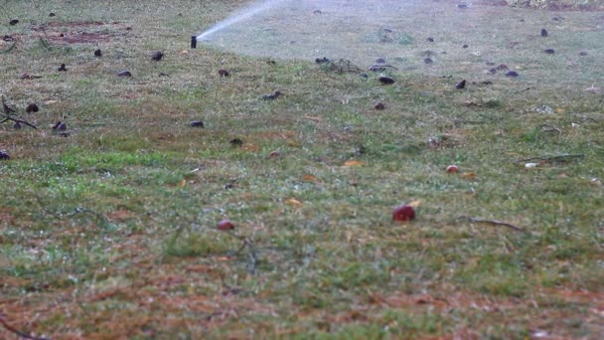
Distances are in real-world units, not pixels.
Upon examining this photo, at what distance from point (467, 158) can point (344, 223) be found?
1.75 m

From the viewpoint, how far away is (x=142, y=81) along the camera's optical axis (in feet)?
25.7

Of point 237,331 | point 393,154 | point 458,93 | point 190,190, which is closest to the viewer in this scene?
point 237,331

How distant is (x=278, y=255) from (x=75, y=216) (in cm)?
116

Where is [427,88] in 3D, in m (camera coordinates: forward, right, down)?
(7.50, 1.18, -0.76)

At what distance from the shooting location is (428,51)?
33.7 feet

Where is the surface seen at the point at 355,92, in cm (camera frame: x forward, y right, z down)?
(726, 48, -70)

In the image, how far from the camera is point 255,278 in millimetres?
2963

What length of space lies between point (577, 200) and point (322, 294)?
1.93 meters

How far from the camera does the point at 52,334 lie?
256 cm

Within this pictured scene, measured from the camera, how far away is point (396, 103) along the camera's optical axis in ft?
22.5

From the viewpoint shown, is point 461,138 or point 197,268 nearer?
point 197,268

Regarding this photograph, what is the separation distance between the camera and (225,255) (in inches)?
126

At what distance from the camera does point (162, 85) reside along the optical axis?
7.60 metres

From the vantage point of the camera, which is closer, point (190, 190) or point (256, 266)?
point (256, 266)

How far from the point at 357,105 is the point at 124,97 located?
6.67 feet

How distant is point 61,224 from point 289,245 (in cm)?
113

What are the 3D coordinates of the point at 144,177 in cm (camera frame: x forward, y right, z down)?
(457, -90, 4)

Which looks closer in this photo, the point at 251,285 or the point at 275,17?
the point at 251,285

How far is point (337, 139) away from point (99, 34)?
6.56 meters

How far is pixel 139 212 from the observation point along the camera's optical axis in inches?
153

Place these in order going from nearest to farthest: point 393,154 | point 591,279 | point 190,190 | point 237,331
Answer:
point 237,331
point 591,279
point 190,190
point 393,154

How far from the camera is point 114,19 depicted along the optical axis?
12.8 meters
